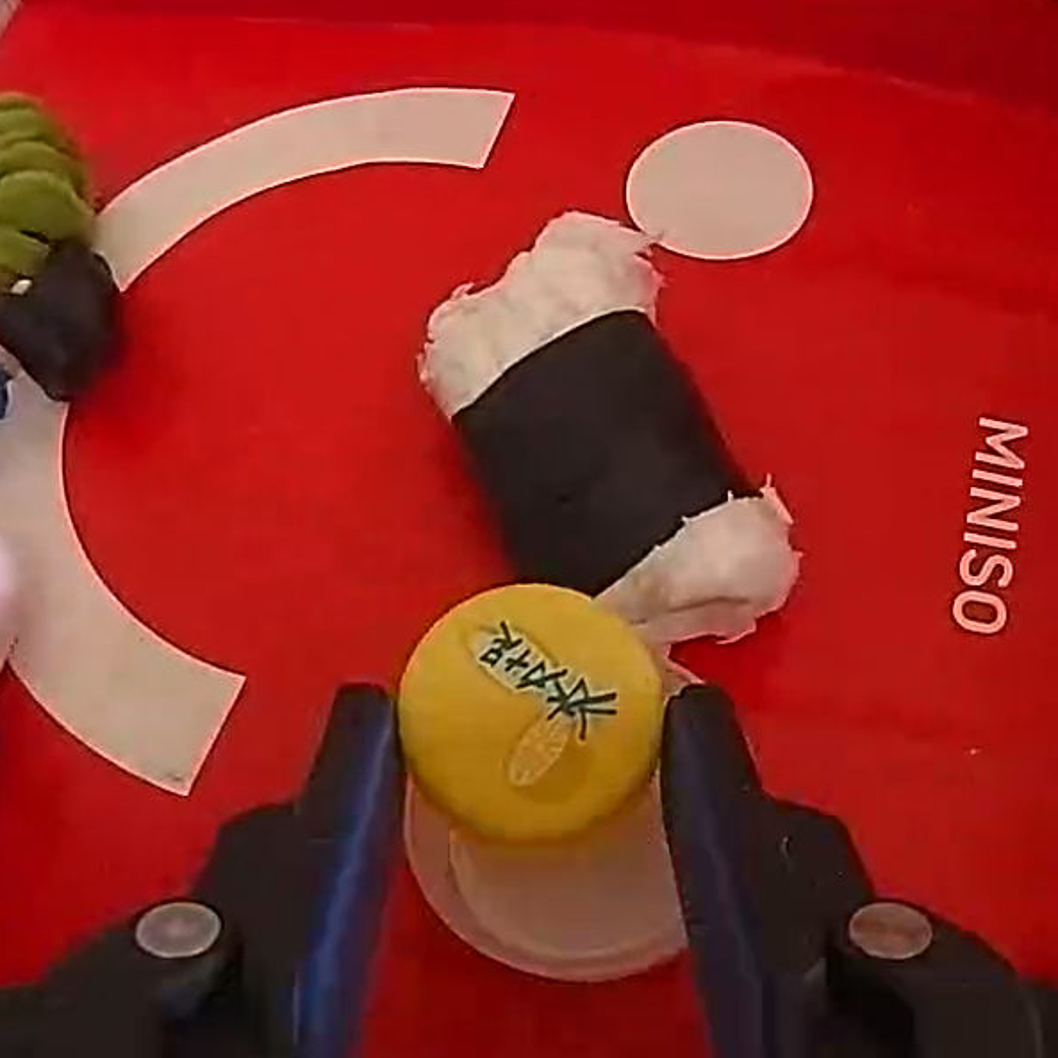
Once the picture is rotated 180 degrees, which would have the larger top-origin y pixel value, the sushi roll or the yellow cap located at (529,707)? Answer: the sushi roll
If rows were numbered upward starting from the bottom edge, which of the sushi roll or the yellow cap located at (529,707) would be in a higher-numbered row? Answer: the sushi roll
